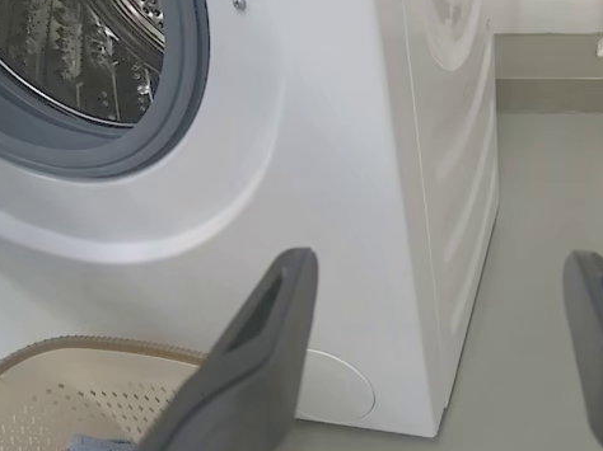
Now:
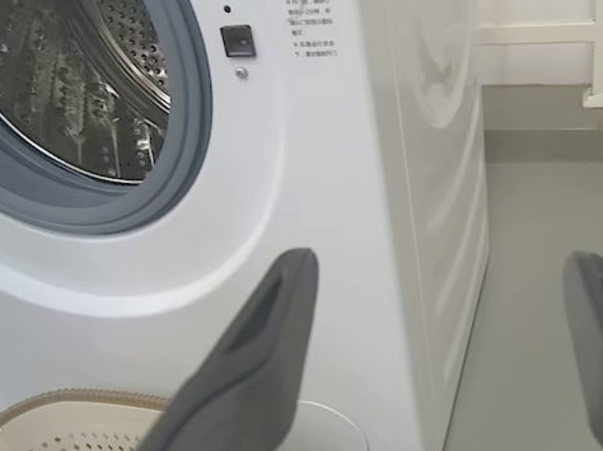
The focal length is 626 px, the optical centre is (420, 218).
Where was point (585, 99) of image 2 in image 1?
[600, 48]
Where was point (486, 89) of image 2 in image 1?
[498, 37]
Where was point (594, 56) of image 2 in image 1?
out of view
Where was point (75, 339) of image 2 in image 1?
[76, 286]
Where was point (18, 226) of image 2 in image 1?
[14, 169]
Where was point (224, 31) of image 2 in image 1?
out of view
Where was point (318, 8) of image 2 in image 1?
out of view
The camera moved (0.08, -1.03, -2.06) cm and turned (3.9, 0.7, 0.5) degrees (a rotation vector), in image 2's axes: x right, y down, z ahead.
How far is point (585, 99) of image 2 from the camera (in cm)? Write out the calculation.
In image 1: (600, 48)
Lens distortion: small
Corrected for the turn = (600, 48) rotated by (-3.9, -0.7, -0.5) degrees = (588, 92)
Shift in y = 92 − 99 = -7 px, too small to triangulate
Depth by eye ≈ 127.2 cm
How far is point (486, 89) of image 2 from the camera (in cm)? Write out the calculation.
In image 1: (498, 37)
Lens distortion: small
Corrected for the turn = (498, 37) rotated by (-3.9, -0.7, -0.5) degrees = (488, 82)
Shift in y = 82 − 89 = -7 px, too small to triangulate
Depth by eye ≈ 140.1 cm
